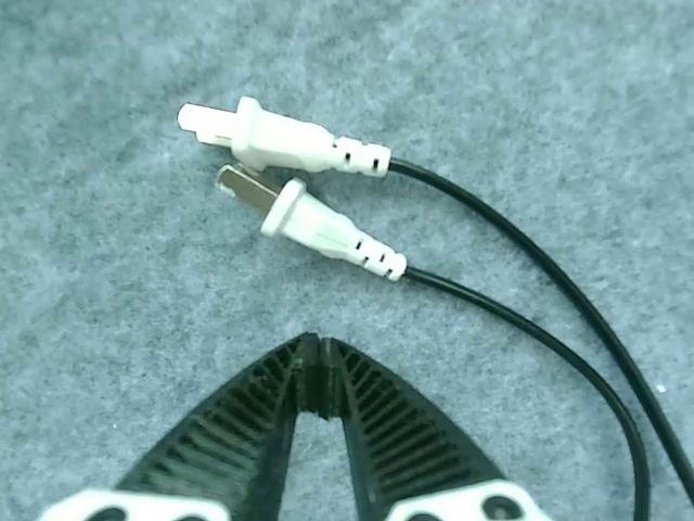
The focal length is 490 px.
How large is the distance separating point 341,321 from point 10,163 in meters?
0.107

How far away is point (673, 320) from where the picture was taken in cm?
12.9

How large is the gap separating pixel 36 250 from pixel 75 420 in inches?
2.05

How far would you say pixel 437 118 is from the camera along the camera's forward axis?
13.1 cm

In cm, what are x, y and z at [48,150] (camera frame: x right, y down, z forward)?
(-9.0, -3.2, 14.1)

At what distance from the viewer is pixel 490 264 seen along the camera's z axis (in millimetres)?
132

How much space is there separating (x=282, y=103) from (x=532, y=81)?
67mm

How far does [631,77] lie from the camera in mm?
125

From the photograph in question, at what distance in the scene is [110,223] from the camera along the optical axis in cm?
14.1

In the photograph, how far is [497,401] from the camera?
5.34 inches

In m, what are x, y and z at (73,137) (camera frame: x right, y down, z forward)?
(-0.082, -0.036, 0.140)

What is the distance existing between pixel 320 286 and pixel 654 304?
0.089 metres

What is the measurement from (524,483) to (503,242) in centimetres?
6.7

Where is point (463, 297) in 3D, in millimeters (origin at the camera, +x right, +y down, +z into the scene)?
(28, 10, 132)

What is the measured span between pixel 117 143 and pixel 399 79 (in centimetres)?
8.1

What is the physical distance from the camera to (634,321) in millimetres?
130

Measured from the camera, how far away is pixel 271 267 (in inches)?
5.44

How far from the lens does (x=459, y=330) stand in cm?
13.5
